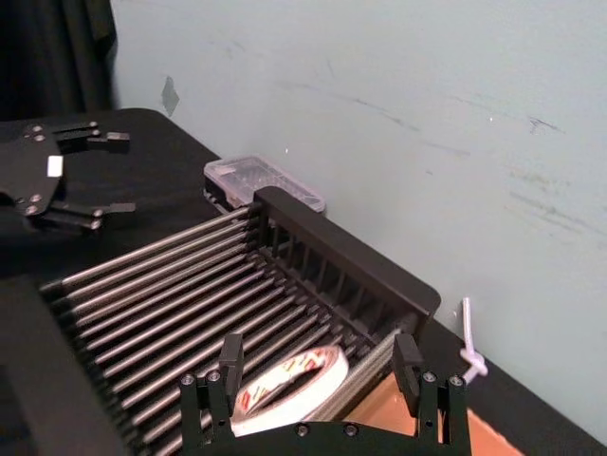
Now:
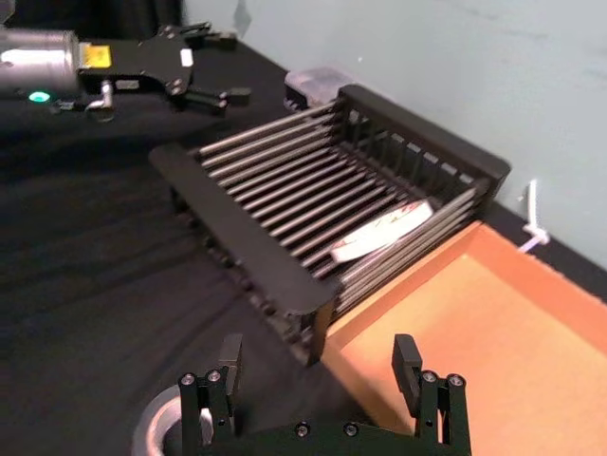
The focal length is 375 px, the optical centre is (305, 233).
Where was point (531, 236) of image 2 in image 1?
[469, 364]
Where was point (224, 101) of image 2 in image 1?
[99, 220]
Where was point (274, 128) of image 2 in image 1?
[171, 243]
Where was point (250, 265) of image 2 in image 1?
out of view
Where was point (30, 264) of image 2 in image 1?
out of view
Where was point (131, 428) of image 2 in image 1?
out of view
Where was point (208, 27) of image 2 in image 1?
[94, 126]
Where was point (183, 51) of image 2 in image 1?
[51, 158]
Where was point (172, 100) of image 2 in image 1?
[29, 218]
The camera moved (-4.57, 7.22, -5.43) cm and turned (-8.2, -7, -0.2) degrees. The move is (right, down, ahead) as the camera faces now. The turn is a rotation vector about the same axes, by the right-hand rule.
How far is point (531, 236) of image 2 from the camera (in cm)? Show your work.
Match in image 1: (469, 364)
Lens distortion: small
Without the rotation = (469, 364) rotated by (8.2, 7, 0.2) degrees = (519, 313)
Parallax in y = 313 - 236 = 77 px
Pixels from centre = 313 - 233 = 80 px
Depth = (focal length * move down - pixels from centre * move ahead) / parallax = (375 * 7.22 - 80 * (-5.43)) / 77 = (2707.5 - (-434.4)) / 77 = 3141.9 / 77 = 40.8 cm
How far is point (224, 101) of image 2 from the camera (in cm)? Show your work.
Match in image 1: (99, 220)
Lens distortion: small
Without the rotation = (99, 220) rotated by (8.2, 7, 0.2) degrees = (153, 167)
Parallax in x = 153 - 224 = -71 px
Pixels from centre = 153 - 305 = -152 px
Depth = (focal length * move right - pixels from centre * move ahead) / parallax = (375 * (-4.57) - (-152) * (-5.43)) / (-71) = (-1713.75 - 825.36) / (-71) = -2539.11 / (-71) = 35.8 cm
